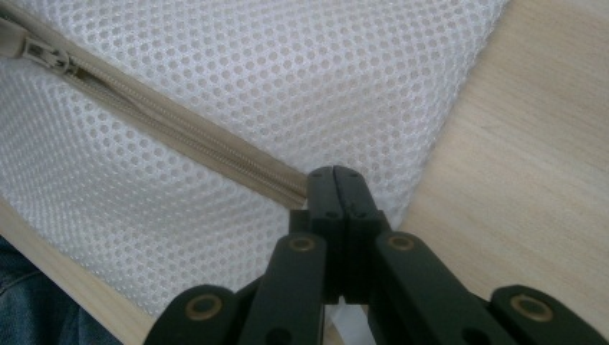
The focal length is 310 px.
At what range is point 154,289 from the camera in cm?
11.1

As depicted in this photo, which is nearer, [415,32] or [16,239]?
[415,32]

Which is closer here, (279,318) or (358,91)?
(279,318)

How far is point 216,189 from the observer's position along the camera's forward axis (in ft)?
0.372

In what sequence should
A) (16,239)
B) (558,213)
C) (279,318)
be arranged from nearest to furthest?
(279,318), (558,213), (16,239)

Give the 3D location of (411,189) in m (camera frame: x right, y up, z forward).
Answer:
(0.037, -0.006, 0.107)

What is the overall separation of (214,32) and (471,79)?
0.311ft

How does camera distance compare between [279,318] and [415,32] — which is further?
[415,32]

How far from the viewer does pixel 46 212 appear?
128 millimetres

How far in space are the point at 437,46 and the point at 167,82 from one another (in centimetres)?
9.8

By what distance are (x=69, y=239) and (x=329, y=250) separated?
0.114 metres

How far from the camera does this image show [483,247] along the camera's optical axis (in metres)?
0.102

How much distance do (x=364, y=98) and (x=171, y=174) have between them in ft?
0.243

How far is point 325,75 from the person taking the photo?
110mm

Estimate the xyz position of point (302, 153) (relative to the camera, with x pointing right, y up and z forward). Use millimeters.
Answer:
(-1, 6, 106)

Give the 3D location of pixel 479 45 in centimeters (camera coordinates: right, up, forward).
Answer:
(5.9, 4.3, 10.4)

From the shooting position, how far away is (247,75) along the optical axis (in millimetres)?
114

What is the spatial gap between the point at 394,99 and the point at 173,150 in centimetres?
8.1

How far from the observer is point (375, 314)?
2.73 inches

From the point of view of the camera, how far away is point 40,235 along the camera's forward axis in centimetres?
12.9

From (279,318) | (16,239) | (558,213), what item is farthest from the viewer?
(16,239)

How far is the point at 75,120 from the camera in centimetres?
11.7

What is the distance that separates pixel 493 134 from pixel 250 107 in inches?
3.29
